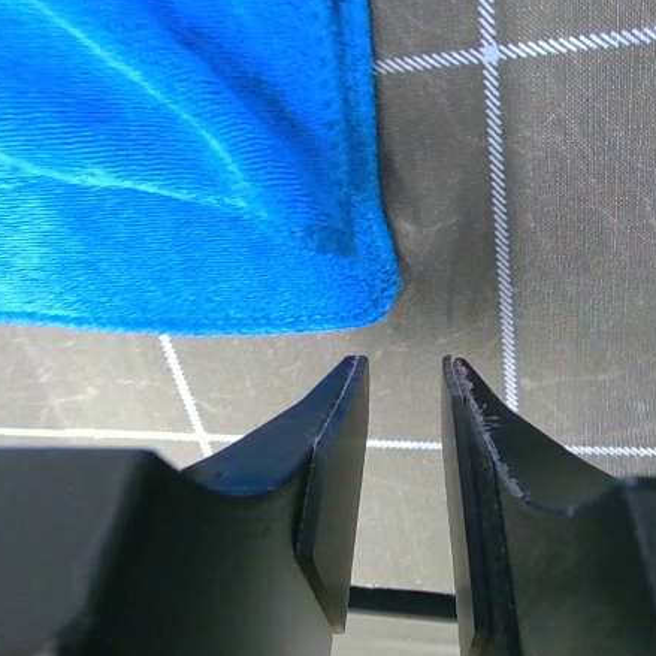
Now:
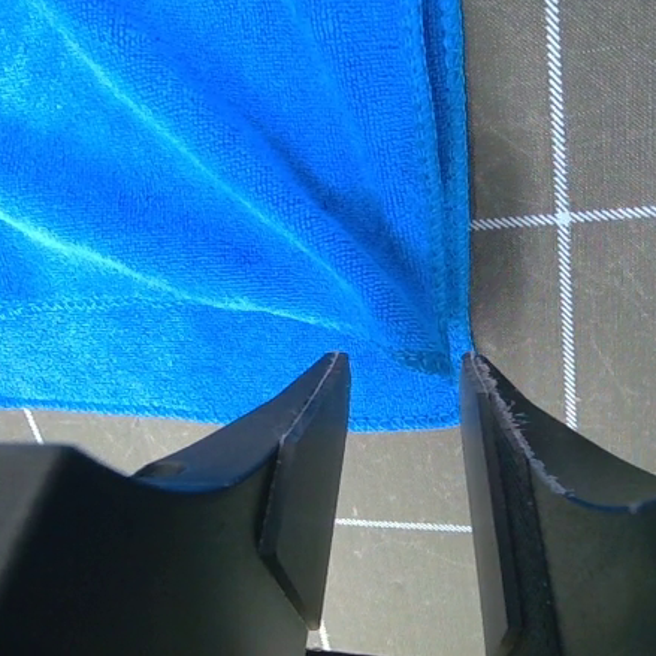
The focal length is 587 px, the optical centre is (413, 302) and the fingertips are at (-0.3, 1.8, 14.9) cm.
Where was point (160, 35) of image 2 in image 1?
out of view
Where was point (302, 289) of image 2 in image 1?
[168, 154]
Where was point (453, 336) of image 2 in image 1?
[360, 214]
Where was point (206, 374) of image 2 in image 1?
[79, 271]
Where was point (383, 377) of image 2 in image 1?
[282, 267]
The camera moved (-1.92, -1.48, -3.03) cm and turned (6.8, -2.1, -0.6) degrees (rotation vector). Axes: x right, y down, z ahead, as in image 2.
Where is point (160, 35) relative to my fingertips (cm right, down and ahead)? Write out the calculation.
Match in image 1: out of view, so can't triangulate
Depth by eye ≈ 15.3 cm
Right of the camera ≈ -6.7 cm
Down from the camera ≈ -7.1 cm
Offset = (right, down, depth) - fingertips = (-6.7, -7.1, 15.3) - (-0.3, 1.8, 14.9) = (-6.4, -8.9, 0.4) cm
Between the fingers? no
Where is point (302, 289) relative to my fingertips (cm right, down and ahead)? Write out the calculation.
Match in image 1: (168, 154)
Lens distortion: small
With the camera's turn undone = (168, 154) rotated by (-6.8, 2.1, 0.6) degrees = (199, 225)
Disparity in x = 199 - 302 = -103 px
Pixels from centre = 199 - 413 = -214 px
Depth = (focal length * move right - pixels from centre * move ahead) / disparity = (587 * (-1.92) - (-214) * (-3.03)) / (-103) = (-1127.04 - 648.42) / (-103) = -1775.46 / (-103) = 17.2 cm
Right of the camera = (x - centre x) * depth / focal length = (302 - 413) * 17.2 / 587 = -3.3 cm
Down from the camera = (y - centre y) * depth / focal length = (289 - 302) * 17.2 / 587 = -0.4 cm
Offset = (right, down, depth) - fingertips = (-3.3, -0.4, 17.2) - (-0.3, 1.8, 14.9) = (-3.0, -2.2, 2.3) cm
Between the fingers? no
